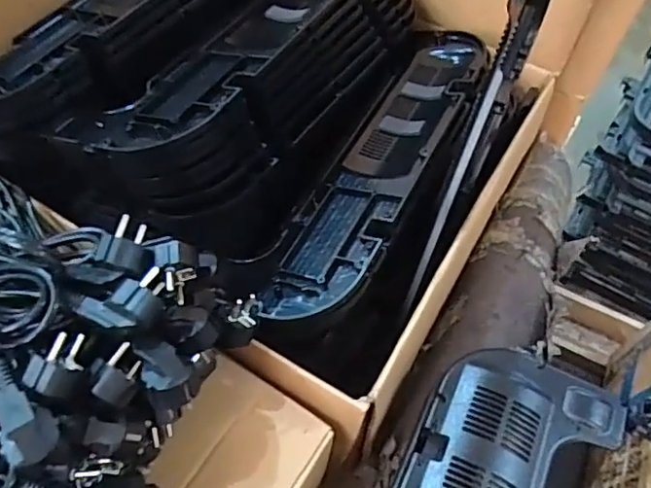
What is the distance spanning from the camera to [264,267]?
1.969 ft

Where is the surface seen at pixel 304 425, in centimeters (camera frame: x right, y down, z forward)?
(-1.8, 15.5, 47.9)

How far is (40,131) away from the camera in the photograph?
0.564 metres

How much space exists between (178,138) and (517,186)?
0.453 meters

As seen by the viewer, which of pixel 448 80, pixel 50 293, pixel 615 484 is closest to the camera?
pixel 50 293

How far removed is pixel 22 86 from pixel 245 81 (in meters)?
0.207

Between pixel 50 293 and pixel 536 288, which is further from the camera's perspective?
pixel 536 288

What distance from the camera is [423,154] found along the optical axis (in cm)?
60.4

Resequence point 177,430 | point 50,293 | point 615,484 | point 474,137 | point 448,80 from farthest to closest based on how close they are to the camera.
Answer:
1. point 448,80
2. point 615,484
3. point 474,137
4. point 177,430
5. point 50,293

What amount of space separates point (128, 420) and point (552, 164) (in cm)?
63.0

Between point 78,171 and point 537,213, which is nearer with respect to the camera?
point 78,171

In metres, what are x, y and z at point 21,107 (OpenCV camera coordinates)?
(-0.292, -0.132, 0.539)

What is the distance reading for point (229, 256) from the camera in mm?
604

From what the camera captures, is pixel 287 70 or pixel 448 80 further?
pixel 448 80

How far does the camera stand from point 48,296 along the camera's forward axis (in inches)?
15.10

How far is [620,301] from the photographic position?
153.7 centimetres

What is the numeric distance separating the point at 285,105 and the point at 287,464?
1.155 feet

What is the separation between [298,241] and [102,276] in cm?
21.9

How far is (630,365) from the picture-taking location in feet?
2.348

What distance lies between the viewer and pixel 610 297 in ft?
5.037

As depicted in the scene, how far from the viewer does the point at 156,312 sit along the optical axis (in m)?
0.389

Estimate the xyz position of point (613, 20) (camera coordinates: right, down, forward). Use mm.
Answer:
(355, -275, 691)

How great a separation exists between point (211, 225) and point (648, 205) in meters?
1.192
